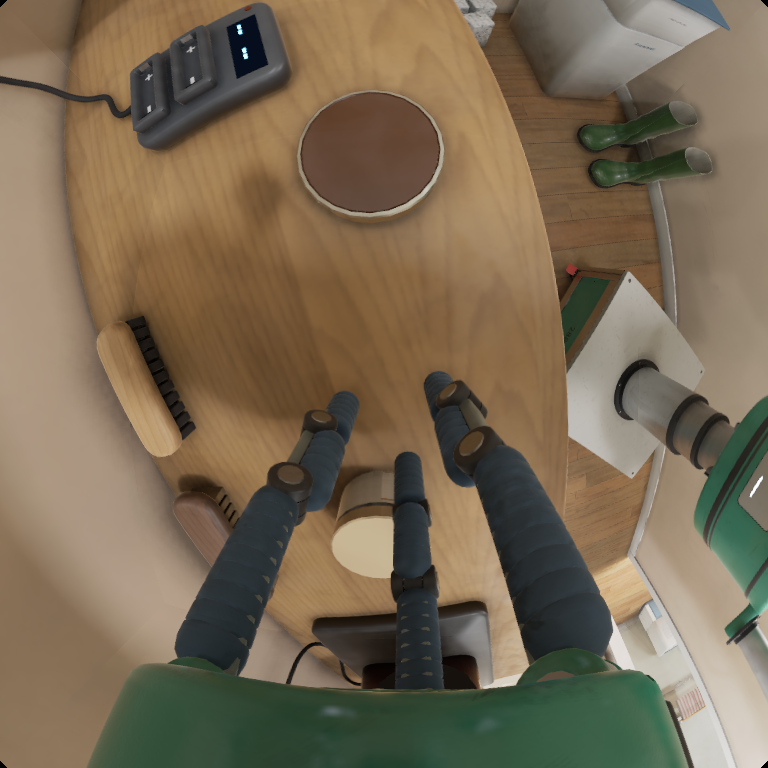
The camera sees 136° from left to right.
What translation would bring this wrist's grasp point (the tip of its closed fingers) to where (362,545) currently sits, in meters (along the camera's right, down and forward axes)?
(-0.021, 0.086, 0.035)

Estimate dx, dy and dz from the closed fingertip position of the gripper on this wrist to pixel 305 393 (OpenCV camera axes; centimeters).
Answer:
(-6.1, -1.7, 5.5)

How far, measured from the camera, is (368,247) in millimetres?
184

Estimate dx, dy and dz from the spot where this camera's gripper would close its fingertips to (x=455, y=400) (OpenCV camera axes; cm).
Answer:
(2.1, -1.7, -4.3)

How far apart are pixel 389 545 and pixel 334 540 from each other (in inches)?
1.46

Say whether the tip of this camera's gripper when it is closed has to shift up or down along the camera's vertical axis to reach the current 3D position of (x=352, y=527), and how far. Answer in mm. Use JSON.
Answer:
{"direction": "down", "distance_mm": 69}

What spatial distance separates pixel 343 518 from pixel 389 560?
0.05 metres

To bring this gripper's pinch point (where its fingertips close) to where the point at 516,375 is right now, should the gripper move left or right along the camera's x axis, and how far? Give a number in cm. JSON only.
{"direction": "right", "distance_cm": 8.4}

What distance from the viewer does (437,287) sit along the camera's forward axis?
192 mm

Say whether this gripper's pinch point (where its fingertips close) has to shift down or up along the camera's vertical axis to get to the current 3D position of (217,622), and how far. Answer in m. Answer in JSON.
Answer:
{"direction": "down", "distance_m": 0.024}

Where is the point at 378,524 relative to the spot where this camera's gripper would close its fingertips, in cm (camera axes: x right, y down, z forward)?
(-1.0, 6.6, 2.7)

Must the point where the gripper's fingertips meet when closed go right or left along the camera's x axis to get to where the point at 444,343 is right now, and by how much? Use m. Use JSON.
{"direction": "right", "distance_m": 0.032}

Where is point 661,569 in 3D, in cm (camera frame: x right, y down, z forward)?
(153.0, 102.2, 110.8)

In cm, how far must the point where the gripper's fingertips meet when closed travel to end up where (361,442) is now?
7.3

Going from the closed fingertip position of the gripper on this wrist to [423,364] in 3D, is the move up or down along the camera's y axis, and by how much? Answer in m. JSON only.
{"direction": "up", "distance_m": 0.036}

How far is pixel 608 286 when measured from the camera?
2.363 feet

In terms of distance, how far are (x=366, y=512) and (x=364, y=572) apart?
6.0 centimetres

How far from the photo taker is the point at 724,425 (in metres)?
0.42

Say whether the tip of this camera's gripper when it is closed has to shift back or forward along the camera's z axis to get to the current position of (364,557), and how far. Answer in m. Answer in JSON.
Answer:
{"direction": "forward", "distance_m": 0.040}

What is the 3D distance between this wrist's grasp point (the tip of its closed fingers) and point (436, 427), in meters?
0.05
